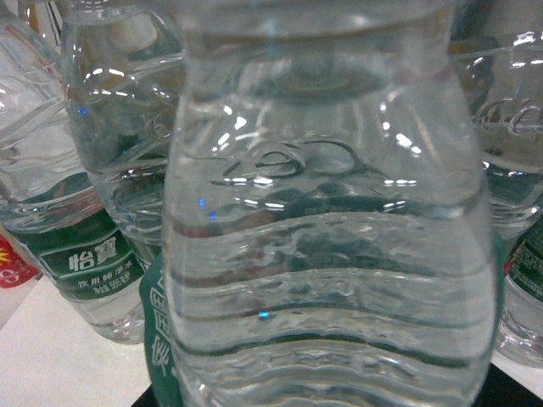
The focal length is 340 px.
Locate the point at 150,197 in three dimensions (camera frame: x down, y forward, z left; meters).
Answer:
(-0.005, 0.142, 0.053)

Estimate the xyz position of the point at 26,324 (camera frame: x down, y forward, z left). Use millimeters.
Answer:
(89, 262, 195)

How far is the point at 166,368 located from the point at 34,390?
21.0 cm

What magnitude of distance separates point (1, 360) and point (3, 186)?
171mm

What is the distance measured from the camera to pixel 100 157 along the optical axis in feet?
0.437

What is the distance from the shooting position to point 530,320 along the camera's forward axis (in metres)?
0.177

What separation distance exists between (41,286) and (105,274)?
156mm

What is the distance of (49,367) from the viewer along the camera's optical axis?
23.3 centimetres

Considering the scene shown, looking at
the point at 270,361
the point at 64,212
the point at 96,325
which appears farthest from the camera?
the point at 96,325

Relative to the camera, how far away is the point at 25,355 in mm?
242

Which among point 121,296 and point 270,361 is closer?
point 270,361

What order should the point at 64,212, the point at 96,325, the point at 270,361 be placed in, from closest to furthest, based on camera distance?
1. the point at 270,361
2. the point at 64,212
3. the point at 96,325

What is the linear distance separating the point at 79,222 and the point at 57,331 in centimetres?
14.5

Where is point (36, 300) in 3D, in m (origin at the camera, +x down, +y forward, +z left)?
(0.075, 0.279, 0.201)

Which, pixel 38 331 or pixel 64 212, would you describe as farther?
pixel 38 331

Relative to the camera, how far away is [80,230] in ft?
0.538

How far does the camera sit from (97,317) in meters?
0.211

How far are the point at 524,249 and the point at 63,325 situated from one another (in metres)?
0.305

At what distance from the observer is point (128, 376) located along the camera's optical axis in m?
0.222

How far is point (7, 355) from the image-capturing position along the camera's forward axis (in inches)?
9.60

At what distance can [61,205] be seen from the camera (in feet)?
0.506

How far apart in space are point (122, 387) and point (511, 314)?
0.237 metres
